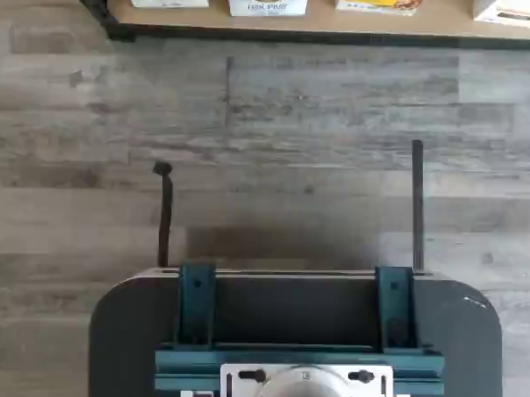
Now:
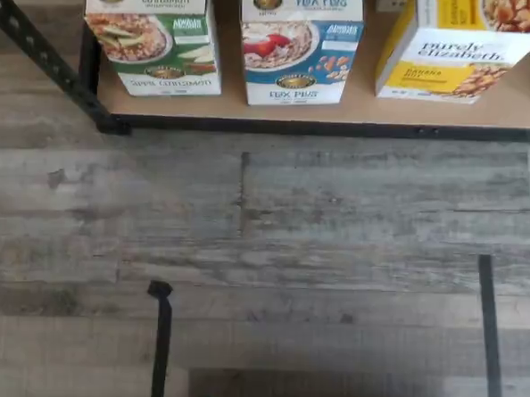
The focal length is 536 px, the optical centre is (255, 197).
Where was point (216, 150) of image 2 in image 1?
[205, 55]
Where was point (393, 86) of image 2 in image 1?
[347, 0]
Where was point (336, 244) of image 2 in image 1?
[302, 132]
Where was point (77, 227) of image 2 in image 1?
[94, 118]
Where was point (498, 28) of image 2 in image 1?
out of view
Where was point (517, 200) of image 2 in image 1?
[447, 96]
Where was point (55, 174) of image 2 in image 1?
[75, 75]
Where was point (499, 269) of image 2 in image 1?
[428, 151]
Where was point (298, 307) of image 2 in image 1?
[271, 181]
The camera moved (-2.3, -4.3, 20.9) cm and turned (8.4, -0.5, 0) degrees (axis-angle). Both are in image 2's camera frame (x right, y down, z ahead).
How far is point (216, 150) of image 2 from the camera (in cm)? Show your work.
In image 1: (205, 55)
Lens distortion: small
With the camera's turn undone = (205, 55) rotated by (-8.4, 0.5, 0) degrees = (211, 137)
Shift in y = 137 − 150 = -13 px
Pixels from centre = 137 − 197 = -60 px
Depth = (focal length × move down − pixels from centre × move ahead) / shift = (536 × (-4.3) − (-60) × 20.9) / (-13) = (-2304.8 − (-1254)) / (-13) = -1050.8 / (-13) = 80.8 cm
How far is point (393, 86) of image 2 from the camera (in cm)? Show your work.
In image 1: (347, 0)
Lens distortion: small
With the camera's turn undone = (347, 0) rotated by (-8.4, 0.5, 0) degrees = (348, 85)
Shift in x = 348 − 393 = -45 px
Pixels from centre = 348 − 255 = 93 px
Depth = (focal length × move right − pixels from centre × move ahead) / shift = (536 × (-2.3) − 93 × 20.9) / (-45) = (-1232.8 − 1943.7) / (-45) = -3176.5 / (-45) = 70.6 cm
